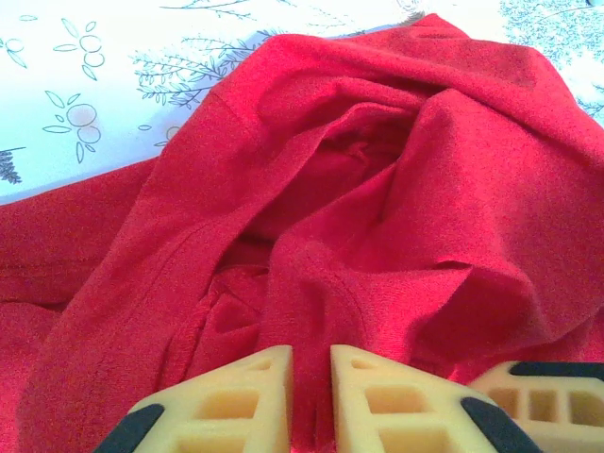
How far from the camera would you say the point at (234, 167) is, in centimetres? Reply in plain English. The point at (234, 167) is at a depth of 17.2 centimetres.
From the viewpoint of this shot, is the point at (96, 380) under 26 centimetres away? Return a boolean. true
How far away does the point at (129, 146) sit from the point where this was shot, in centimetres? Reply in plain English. The point at (129, 146) sits 18.1 centimetres from the camera.
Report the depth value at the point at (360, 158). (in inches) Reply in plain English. The z-distance from the camera to the point at (360, 158) is 7.2 inches.
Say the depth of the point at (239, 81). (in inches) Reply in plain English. Along the camera's viewing axis, the point at (239, 81) is 7.0 inches out.
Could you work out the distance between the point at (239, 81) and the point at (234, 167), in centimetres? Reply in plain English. The point at (239, 81) and the point at (234, 167) are 4.3 centimetres apart.
